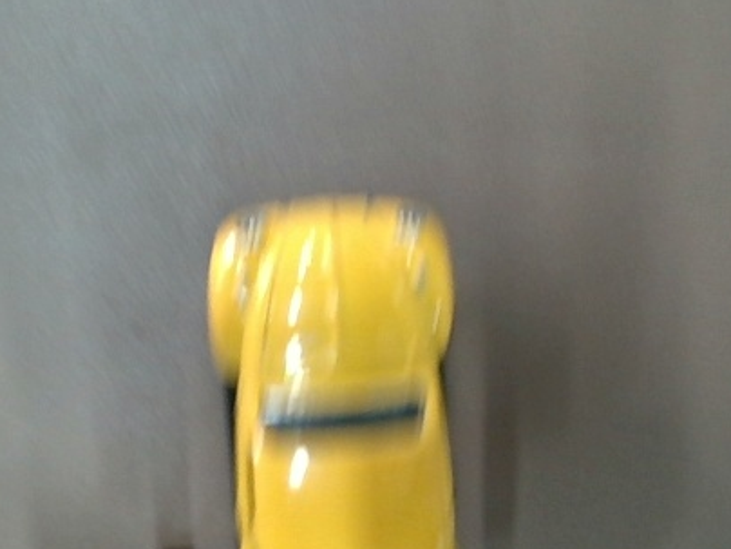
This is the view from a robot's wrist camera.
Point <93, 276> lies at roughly 0.15m from the camera.
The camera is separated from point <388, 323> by 0.13m.
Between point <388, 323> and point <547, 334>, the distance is 0.05m.
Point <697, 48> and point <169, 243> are 0.12m apart.
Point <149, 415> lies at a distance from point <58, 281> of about 0.03m.
